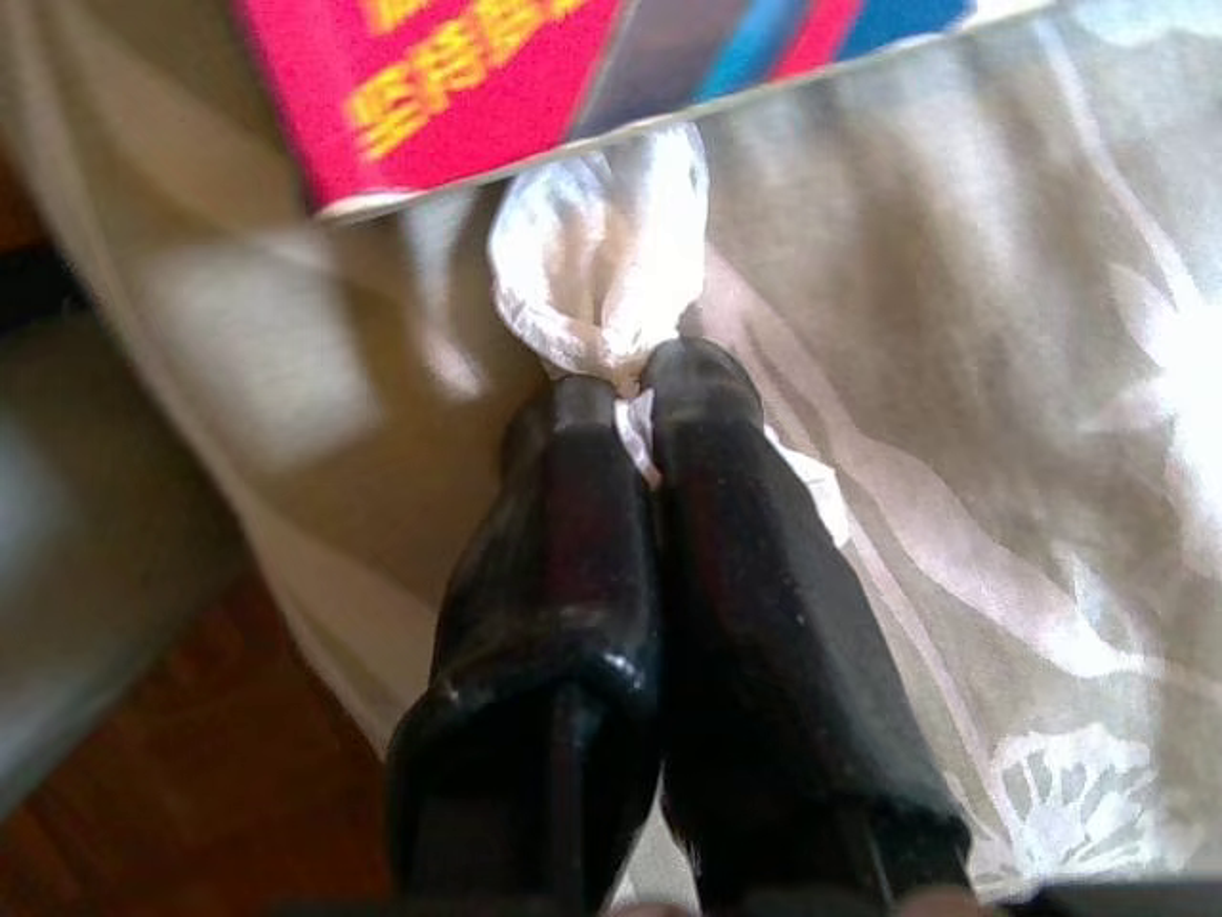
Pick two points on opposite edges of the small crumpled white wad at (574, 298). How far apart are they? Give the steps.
Actual size ≈ 2.4 cm
Edges: (495, 294), (690, 305)
Size in the image = sqrt((690 - 495)^2 + (305 - 294)^2) = 195 px
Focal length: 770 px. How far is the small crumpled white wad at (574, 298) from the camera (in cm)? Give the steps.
Distance = focal length * actual size / size in the image = 770 * 2.4 / 195 = 9.5 cm
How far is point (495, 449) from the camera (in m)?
0.093
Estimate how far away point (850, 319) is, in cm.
10.1
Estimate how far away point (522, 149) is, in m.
0.067
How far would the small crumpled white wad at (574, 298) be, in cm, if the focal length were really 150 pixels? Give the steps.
Distance = focal length * actual size / size in the image = 150 * 2.4 / 195 = 1.8 cm
